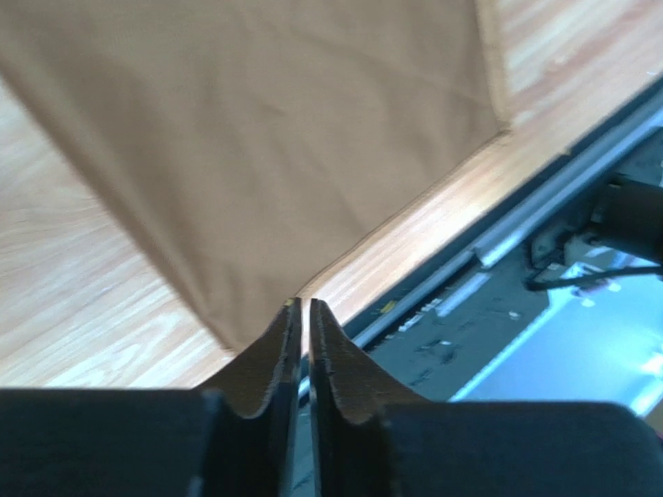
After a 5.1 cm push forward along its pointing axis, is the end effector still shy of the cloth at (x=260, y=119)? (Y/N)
Y

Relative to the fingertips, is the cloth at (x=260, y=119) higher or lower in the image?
higher

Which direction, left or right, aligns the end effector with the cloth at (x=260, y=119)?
left

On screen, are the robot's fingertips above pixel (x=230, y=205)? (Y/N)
N

